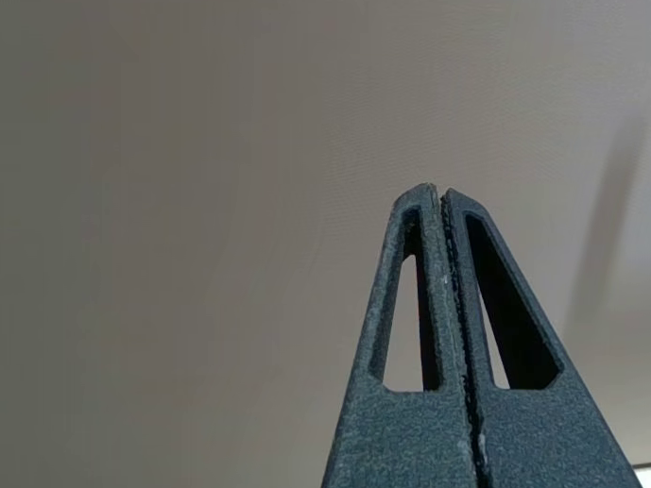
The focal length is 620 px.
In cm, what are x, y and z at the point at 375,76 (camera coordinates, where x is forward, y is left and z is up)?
(42.7, -3.5, 11.7)

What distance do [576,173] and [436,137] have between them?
0.120m

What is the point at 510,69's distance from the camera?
0.422 m

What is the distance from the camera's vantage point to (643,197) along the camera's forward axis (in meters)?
0.490

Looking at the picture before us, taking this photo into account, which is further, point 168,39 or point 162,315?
point 162,315

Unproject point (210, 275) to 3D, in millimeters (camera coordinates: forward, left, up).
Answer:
(548, 99, -27)

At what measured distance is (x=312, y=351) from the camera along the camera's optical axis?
61.1 cm

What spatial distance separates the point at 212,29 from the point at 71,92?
0.110 meters

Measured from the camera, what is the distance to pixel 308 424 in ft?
2.264

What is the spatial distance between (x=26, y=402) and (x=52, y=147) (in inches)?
12.53

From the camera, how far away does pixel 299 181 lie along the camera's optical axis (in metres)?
0.484

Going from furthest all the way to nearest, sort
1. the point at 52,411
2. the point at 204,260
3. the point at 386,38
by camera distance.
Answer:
the point at 52,411, the point at 204,260, the point at 386,38

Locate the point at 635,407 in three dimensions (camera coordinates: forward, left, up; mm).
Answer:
(674, -351, -186)

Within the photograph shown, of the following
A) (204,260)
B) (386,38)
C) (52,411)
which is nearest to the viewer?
(386,38)

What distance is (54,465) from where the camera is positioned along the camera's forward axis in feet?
2.415

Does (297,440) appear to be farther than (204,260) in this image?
Yes

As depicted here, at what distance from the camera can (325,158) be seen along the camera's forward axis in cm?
47.0

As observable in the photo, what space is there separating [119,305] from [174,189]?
0.465 feet

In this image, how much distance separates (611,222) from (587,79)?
0.463ft

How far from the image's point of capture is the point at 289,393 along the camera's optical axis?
0.652 meters

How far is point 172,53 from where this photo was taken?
1.378 feet

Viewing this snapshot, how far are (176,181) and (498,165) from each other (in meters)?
0.249
